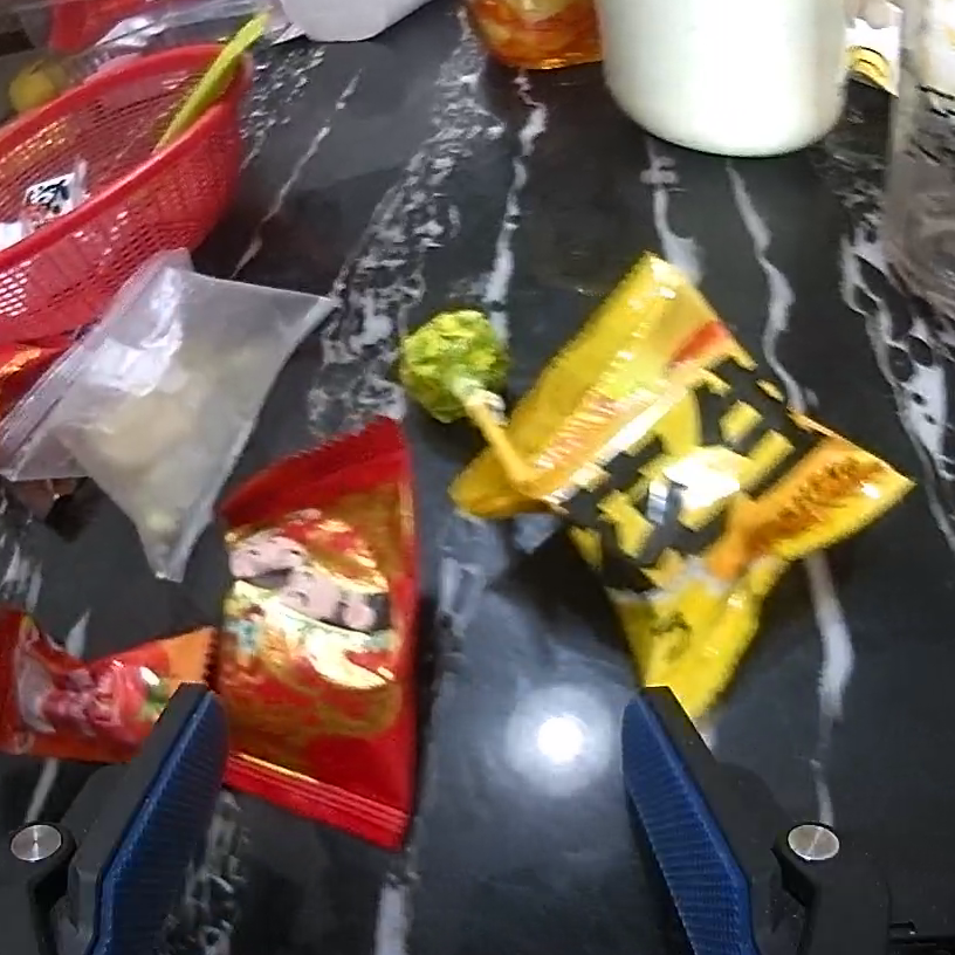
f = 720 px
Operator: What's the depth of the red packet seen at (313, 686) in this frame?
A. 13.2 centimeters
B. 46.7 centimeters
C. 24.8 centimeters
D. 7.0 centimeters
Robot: A.
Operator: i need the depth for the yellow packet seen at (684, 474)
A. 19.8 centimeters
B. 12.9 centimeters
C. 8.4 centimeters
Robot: B.
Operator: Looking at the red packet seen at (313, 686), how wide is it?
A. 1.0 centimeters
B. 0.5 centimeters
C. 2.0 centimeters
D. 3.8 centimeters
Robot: D.
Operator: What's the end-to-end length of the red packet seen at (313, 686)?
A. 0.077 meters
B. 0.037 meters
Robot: A.
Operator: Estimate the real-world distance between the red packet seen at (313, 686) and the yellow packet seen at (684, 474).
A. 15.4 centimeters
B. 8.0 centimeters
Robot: B.
